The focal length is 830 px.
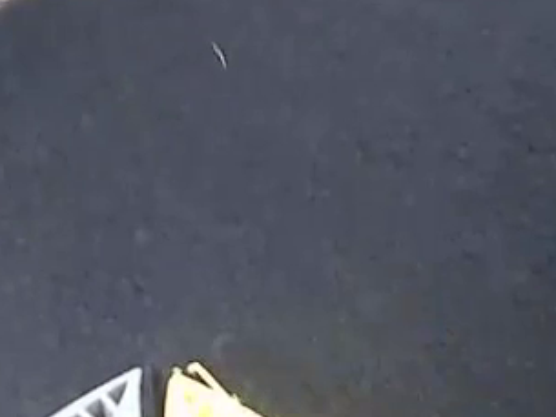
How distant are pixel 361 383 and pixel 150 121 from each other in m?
0.076

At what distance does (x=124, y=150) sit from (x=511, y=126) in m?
0.078

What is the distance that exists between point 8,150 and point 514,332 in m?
0.113

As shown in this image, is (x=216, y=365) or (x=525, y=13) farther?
(x=525, y=13)

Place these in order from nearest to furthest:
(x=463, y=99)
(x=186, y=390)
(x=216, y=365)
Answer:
(x=186, y=390), (x=216, y=365), (x=463, y=99)

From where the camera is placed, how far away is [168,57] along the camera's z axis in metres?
0.191

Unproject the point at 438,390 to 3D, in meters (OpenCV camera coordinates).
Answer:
(0.026, 0.030, 0.139)

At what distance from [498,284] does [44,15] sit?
128 millimetres

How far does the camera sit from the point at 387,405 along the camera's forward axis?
13.9 centimetres

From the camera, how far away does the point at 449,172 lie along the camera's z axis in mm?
163

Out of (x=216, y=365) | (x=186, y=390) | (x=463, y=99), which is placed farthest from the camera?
(x=463, y=99)

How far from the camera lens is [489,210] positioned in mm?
157

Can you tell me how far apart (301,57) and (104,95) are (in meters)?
0.045

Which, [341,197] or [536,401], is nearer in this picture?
[536,401]

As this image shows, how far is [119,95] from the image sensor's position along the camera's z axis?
0.187m

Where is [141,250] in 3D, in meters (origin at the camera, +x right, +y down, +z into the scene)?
(-0.027, 0.008, 0.163)

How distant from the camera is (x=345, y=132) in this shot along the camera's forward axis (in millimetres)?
172

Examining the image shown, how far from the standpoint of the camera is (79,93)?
18.9cm

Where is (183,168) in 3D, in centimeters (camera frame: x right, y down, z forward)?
(-2.0, -0.8, 17.3)

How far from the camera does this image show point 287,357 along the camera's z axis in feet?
0.480

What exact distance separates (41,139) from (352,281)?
0.078m

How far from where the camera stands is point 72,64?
19.4 centimetres
